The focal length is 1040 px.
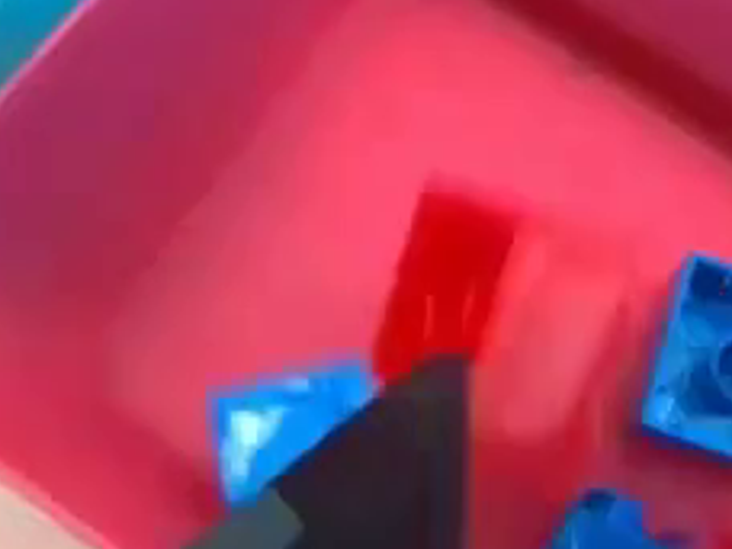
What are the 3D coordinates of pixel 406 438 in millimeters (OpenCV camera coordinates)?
(4, 13, 85)

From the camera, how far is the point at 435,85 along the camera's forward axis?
207 mm

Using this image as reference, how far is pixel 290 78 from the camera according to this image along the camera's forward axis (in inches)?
8.11

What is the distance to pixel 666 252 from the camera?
19.6cm

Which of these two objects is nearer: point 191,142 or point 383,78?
point 191,142

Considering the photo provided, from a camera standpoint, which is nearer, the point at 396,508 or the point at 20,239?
the point at 396,508

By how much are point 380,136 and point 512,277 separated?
0.156ft

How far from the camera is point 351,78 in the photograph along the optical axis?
208 millimetres

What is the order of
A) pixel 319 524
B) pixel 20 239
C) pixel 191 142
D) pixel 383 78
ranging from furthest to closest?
pixel 383 78, pixel 191 142, pixel 20 239, pixel 319 524

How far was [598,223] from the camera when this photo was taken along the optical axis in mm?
198

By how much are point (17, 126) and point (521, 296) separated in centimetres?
8.1

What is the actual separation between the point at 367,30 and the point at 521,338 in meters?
0.07

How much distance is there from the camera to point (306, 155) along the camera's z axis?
0.675 feet

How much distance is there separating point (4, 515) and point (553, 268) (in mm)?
107

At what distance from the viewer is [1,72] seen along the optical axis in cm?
15.4

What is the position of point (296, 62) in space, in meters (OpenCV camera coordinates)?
(-0.013, -0.041, 0.204)

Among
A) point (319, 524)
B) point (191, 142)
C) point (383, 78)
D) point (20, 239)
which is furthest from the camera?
point (383, 78)

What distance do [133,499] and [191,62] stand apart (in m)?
0.07

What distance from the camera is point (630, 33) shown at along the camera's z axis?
18.9 cm

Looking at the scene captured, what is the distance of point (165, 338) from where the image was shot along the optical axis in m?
0.20

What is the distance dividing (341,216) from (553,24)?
0.06m

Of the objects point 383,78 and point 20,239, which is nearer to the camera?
point 20,239

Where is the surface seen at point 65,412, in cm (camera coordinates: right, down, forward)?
(-4.8, 2.2, 18.2)
